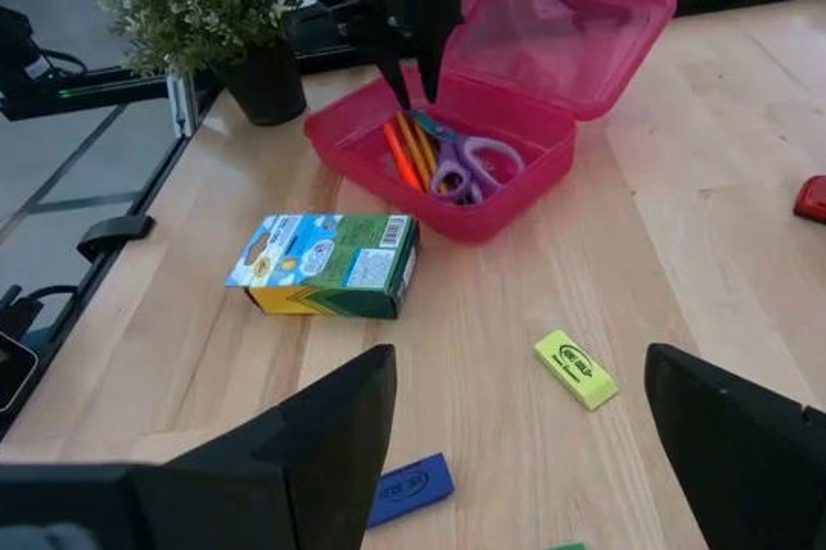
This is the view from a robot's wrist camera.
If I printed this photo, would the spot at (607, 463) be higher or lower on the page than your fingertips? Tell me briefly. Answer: In the photo, the spot at (607, 463) appears lower than the fingertips.
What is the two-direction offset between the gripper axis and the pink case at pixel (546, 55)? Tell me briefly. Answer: The gripper should go 56 millimeters right and 85 millimeters up.
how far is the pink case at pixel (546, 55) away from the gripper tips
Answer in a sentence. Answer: The pink case is located 397 millimeters from the end effector's fingertips.
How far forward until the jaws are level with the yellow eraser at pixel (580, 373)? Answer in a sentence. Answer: For the fingertips to be even with the yellow eraser at pixel (580, 373), the arm must advance 138 millimeters.
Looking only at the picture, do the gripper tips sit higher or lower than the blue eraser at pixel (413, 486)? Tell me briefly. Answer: In the picture, the gripper tips appear higher than the blue eraser at pixel (413, 486).
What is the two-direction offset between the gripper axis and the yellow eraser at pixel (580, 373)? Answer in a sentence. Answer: It's 49 millimeters right and 89 millimeters down in the gripper's frame.
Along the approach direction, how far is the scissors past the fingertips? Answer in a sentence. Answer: Depth-wise, along the approach, the scissors lie in front of the fingers by 321 millimeters.
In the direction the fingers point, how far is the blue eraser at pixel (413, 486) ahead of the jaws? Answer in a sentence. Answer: Depth-wise, along the approach, the blue eraser at pixel (413, 486) lies in front of the fingers by 93 millimeters.
